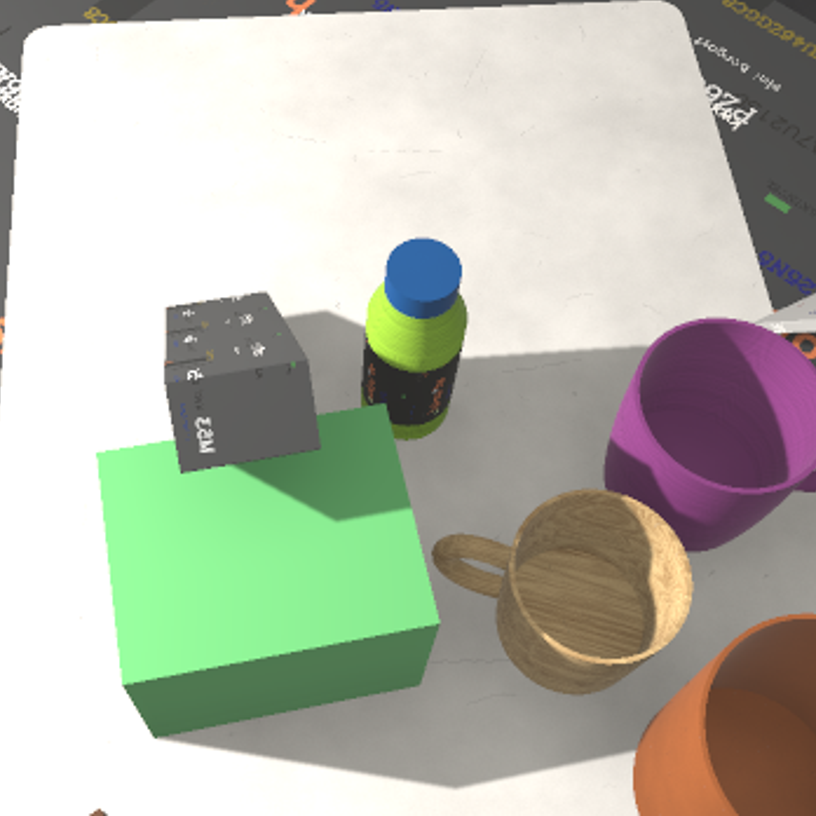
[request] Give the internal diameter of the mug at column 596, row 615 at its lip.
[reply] 6.7 centimeters.
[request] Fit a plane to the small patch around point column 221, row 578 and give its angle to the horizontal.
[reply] 0 degrees.
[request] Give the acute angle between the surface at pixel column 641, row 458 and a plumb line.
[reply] 1 degree.
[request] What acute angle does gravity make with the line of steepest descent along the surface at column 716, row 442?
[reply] 89 degrees.
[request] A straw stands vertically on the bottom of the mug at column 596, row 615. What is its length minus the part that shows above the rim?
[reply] 5.5 centimeters.
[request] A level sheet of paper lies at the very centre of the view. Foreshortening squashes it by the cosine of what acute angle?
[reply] 28 degrees.
